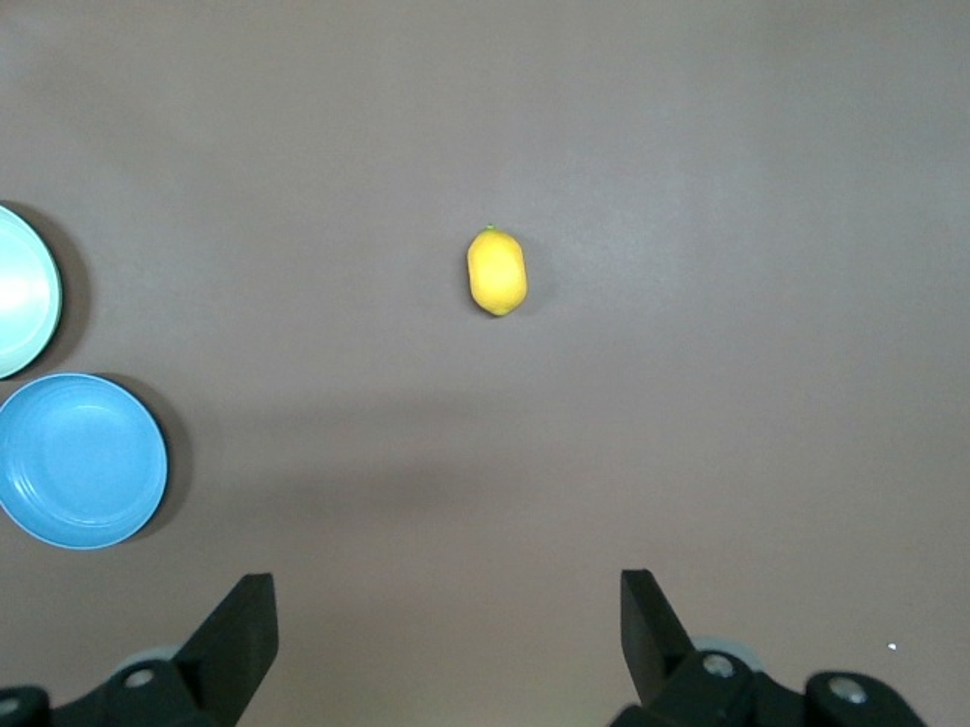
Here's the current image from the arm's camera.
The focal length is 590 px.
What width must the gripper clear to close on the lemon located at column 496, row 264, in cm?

5.7 centimeters

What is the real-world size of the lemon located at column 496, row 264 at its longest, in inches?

3.7 inches

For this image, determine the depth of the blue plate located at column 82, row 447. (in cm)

66.3 centimeters

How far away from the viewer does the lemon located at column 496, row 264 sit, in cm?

58.8 centimeters

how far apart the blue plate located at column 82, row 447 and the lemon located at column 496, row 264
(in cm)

51.5 centimeters

